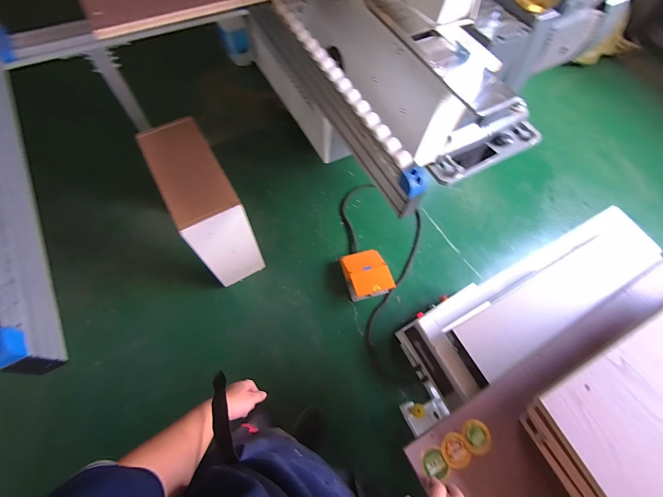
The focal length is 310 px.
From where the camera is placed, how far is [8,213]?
55.7cm

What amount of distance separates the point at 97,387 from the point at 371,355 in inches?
42.39

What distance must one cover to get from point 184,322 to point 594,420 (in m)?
1.332

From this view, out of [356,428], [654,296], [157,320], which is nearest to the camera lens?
[654,296]

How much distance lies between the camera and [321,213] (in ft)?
5.108

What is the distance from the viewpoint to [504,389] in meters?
0.594

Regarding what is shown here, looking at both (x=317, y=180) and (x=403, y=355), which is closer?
(x=403, y=355)

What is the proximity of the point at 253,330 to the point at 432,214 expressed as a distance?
1103 mm

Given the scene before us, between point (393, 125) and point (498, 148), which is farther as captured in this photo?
point (498, 148)

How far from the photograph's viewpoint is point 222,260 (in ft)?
3.844

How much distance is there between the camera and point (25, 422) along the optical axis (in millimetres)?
1289

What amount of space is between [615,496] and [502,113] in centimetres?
99.3

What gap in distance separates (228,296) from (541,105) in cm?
225.4

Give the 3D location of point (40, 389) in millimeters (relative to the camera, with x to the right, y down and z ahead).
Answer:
(-1233, 597, 1314)

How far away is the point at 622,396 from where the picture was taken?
1.627 ft

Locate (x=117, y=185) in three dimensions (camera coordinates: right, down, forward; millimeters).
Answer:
(-1084, -319, 1571)

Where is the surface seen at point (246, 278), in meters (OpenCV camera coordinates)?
(-0.390, 0.137, 1.416)

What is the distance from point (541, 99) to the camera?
79.87 inches

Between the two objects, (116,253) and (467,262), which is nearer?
(467,262)

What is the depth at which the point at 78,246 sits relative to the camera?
143.6 centimetres

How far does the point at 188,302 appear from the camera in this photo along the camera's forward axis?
53.66 inches

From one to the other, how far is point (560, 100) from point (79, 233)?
282.5cm

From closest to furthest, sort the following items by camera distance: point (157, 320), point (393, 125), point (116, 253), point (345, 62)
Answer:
1. point (393, 125)
2. point (345, 62)
3. point (157, 320)
4. point (116, 253)
